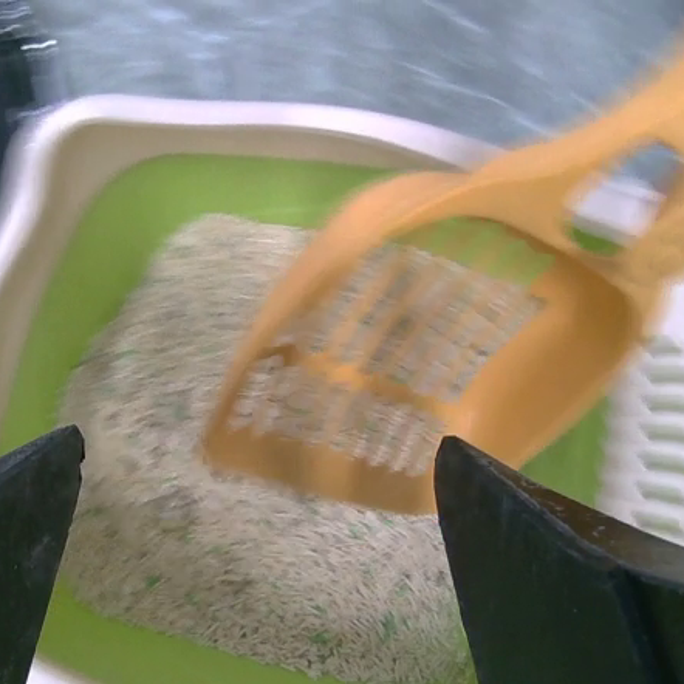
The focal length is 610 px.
Q: Please say distance from gripper finger tip until the litter box at column 113, row 171. Use millimetres.
A: 217
